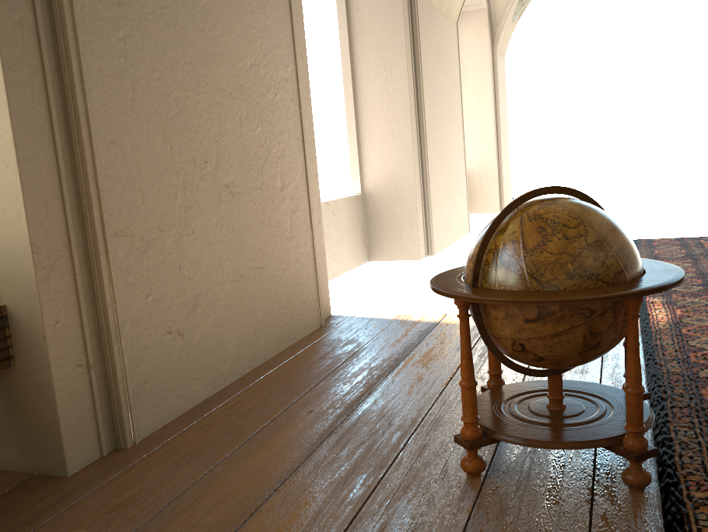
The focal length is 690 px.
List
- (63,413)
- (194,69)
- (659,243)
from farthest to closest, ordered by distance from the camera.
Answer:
(659,243) > (194,69) > (63,413)

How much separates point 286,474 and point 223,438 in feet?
2.45

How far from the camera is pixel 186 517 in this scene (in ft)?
11.1

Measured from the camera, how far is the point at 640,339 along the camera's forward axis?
574 cm

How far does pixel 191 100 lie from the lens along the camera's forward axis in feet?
16.8

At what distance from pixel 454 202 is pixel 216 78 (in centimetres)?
835

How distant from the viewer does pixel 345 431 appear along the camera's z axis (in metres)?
4.31

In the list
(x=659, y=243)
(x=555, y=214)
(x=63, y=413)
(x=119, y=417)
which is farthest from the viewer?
(x=659, y=243)

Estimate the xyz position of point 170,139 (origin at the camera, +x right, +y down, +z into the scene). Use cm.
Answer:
(-129, -89, 486)

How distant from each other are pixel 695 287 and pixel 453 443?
4.65 m

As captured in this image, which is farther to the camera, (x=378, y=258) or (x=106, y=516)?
(x=378, y=258)

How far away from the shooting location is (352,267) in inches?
428

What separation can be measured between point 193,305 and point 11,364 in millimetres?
1386

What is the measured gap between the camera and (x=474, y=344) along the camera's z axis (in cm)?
603

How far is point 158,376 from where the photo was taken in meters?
4.65

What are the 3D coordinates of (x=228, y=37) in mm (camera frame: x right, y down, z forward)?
(-1025, -1858, 5629)

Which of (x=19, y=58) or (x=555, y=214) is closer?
(x=555, y=214)

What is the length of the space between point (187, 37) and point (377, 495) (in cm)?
353

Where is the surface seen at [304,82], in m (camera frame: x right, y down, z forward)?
(-0.52, -1.91, 7.20)

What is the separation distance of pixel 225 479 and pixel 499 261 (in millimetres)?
1897

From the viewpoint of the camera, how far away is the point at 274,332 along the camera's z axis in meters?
6.23

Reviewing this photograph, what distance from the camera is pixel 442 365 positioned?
18.0ft

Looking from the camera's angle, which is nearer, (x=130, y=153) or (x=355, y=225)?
(x=130, y=153)
